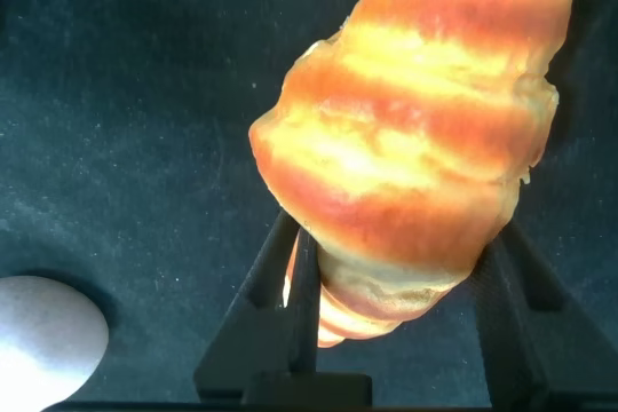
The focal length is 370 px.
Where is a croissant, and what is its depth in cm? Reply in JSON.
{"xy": [397, 141], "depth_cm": 8.6}
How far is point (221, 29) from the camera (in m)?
0.103
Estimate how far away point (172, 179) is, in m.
0.136
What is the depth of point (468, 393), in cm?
19.4
